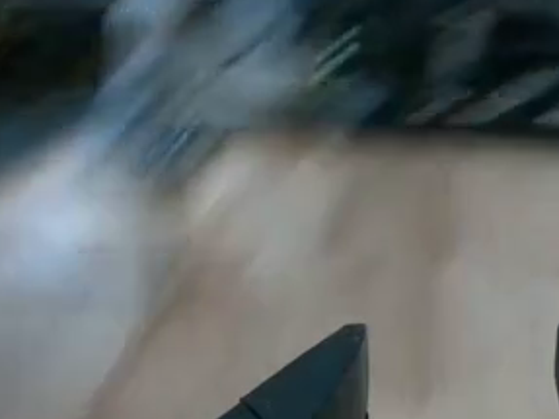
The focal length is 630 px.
point (326, 390) depth value: 7.7 centimeters
point (129, 418) distance to camera: 30.1 centimeters
point (238, 380) camera range: 32.0 centimeters
